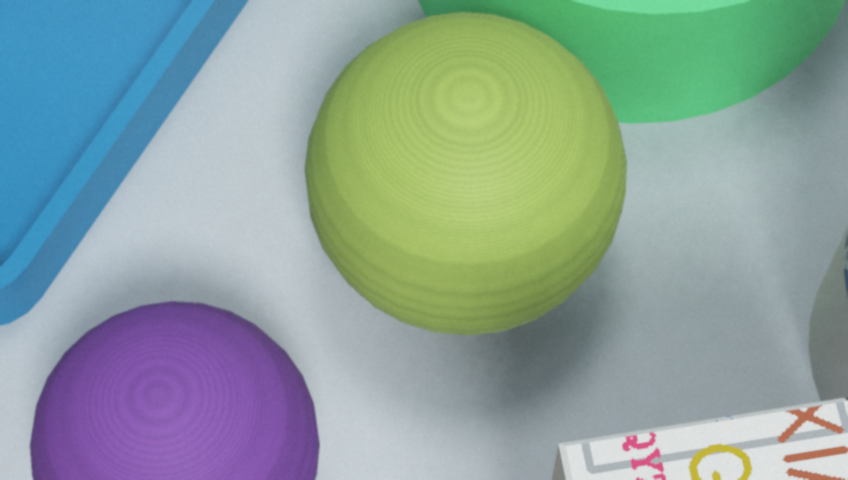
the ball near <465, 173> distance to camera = 0.370 m
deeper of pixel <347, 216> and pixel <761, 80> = pixel <761, 80>
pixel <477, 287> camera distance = 0.380 m
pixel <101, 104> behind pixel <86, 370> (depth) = 0.080 m
